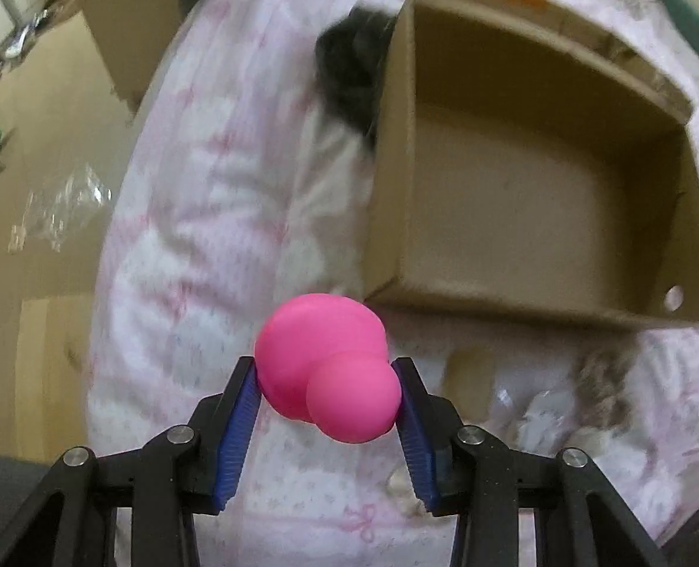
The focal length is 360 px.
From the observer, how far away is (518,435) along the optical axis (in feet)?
0.695

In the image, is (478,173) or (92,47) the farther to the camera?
(92,47)

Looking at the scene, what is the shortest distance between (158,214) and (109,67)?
82.5 cm

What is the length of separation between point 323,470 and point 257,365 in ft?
0.404

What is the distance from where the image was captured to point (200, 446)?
75 millimetres

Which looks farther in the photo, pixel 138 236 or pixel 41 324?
pixel 41 324

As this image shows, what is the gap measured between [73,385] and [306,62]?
2.109 feet

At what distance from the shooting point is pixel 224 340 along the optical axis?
0.721ft

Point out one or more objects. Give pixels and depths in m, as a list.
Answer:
- open cardboard box (536,200): 0.278 m
- dark garment (353,70): 0.281 m
- pink soft toy (323,365): 0.100 m
- pink bedspread (211,224): 0.243 m

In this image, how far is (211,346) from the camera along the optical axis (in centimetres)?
21.8

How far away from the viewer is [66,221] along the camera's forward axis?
75.8 cm

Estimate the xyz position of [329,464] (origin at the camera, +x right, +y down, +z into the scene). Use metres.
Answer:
(-0.011, 0.110, 0.201)

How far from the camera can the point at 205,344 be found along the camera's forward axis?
217 millimetres

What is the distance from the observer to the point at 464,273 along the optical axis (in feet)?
0.841

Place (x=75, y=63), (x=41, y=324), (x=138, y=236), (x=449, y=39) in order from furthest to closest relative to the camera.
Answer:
(x=75, y=63)
(x=41, y=324)
(x=138, y=236)
(x=449, y=39)

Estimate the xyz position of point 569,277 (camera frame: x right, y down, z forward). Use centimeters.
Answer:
(18.7, -0.3, 26.8)

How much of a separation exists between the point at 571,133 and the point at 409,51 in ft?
0.690

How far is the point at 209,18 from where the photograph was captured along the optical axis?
12.02 inches
